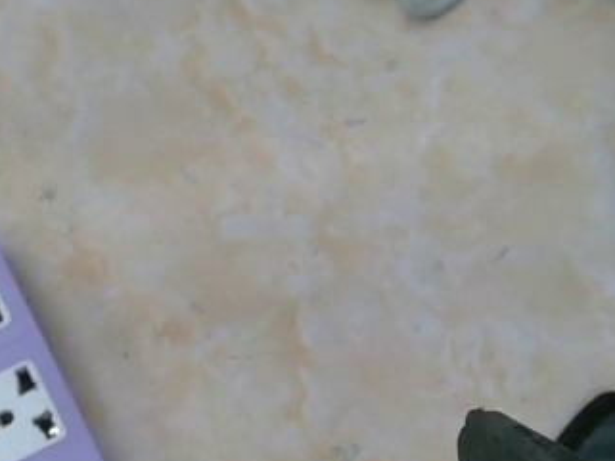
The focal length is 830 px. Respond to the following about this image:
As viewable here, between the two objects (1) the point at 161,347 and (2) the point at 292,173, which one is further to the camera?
(2) the point at 292,173

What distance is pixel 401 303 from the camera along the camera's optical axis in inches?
14.37

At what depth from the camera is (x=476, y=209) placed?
1.271ft

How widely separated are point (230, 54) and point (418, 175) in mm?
106

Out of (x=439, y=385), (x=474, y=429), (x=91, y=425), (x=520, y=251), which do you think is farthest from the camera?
(x=520, y=251)

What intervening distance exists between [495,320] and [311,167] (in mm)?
107

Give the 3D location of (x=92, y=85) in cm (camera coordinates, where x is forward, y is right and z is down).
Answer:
(38.7, -10.0, -6.7)

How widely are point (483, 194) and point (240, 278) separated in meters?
0.12

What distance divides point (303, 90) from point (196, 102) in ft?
0.17

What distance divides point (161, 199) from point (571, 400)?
0.20m

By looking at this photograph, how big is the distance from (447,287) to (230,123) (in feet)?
0.41

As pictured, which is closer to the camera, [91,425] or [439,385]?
[91,425]

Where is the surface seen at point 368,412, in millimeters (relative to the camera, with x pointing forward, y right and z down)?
(344, 25, 76)

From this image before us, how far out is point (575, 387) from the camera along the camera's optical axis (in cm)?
36.1

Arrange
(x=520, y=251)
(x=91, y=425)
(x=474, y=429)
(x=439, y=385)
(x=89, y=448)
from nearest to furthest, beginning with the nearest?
(x=474, y=429)
(x=89, y=448)
(x=91, y=425)
(x=439, y=385)
(x=520, y=251)

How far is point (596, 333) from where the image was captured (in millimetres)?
372

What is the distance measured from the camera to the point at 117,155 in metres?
0.38

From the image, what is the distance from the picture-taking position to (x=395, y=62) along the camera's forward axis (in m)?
0.41

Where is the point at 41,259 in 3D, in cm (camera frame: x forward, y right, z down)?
(35.1, -11.5, 1.3)

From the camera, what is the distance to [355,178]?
386 millimetres

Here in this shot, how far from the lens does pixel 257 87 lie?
1.304 feet

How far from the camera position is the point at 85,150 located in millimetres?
374

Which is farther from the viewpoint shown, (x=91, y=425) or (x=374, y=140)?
(x=374, y=140)
